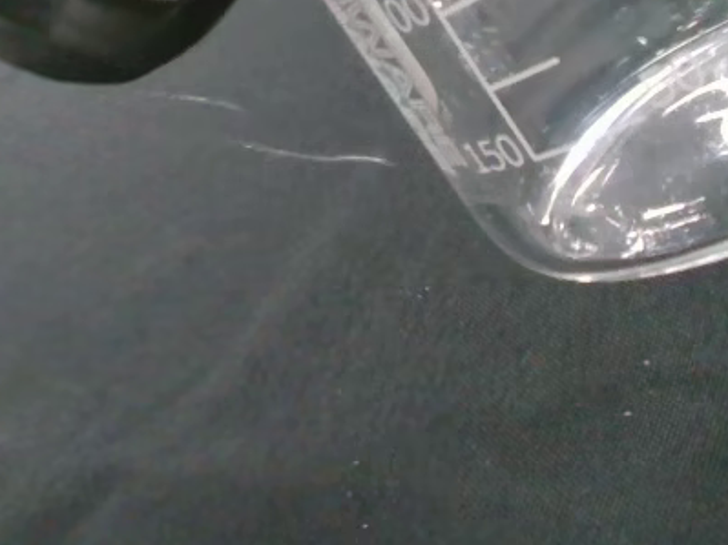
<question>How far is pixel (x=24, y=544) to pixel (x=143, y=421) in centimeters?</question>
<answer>3.1 cm</answer>
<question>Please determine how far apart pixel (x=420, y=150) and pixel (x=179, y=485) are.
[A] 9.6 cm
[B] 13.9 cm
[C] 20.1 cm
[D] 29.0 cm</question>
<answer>A</answer>
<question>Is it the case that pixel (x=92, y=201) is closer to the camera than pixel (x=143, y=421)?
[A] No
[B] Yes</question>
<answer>A</answer>
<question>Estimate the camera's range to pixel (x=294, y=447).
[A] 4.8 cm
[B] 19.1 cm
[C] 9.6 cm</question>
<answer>B</answer>
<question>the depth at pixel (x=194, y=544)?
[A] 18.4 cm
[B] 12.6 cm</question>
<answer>A</answer>
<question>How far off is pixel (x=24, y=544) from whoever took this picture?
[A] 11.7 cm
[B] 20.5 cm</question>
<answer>B</answer>
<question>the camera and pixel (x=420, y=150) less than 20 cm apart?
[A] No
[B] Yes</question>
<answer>A</answer>
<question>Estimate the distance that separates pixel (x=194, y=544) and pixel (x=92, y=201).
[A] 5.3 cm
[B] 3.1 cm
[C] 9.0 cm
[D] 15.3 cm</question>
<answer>D</answer>
